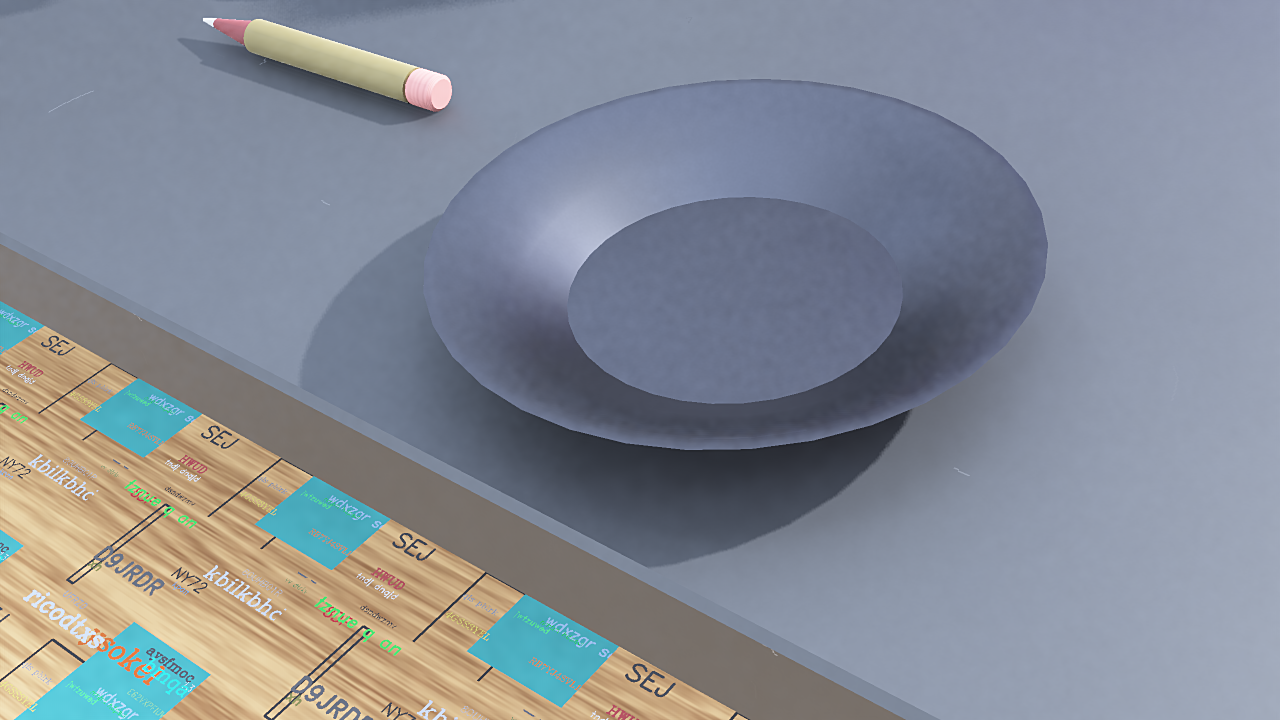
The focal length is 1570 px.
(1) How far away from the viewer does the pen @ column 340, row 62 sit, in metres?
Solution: 0.458 m
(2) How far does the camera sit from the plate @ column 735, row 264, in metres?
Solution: 0.373 m
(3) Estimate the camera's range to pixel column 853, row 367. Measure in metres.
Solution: 0.341 m
